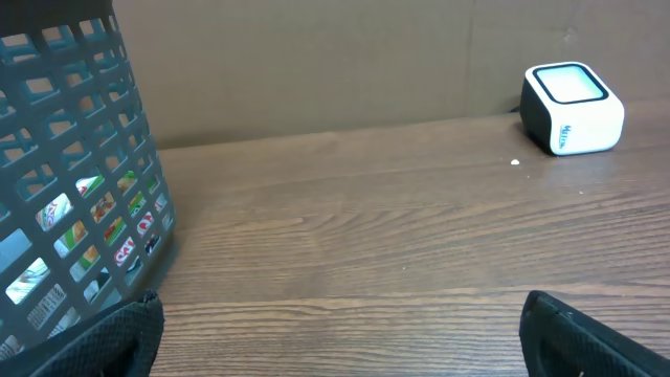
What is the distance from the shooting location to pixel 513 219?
36.1 centimetres

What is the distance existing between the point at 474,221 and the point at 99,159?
0.352 meters

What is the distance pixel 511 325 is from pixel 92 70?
37.1cm

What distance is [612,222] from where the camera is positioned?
0.337 m

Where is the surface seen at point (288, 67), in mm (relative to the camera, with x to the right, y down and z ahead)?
(-83, -211, 586)

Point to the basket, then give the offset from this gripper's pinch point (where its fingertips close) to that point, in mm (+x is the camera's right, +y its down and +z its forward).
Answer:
(72, 157), offset (-184, -56, 140)

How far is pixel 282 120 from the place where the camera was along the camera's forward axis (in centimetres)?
64.0

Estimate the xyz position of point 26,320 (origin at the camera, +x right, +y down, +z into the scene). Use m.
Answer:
(-0.182, 0.077, 0.198)

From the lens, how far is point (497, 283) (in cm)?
29.5

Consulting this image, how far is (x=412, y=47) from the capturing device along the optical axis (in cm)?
55.1

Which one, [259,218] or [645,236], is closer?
[645,236]

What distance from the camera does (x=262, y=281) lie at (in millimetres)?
334

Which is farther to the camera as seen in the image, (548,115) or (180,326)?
(548,115)

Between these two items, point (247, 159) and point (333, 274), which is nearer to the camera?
point (333, 274)

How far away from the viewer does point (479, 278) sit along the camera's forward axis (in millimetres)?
302

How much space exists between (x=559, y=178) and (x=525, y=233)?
0.396 ft

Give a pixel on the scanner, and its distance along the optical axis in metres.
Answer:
[573, 108], 0.427 metres

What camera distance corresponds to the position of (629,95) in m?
0.563

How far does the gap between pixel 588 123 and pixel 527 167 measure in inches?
3.56
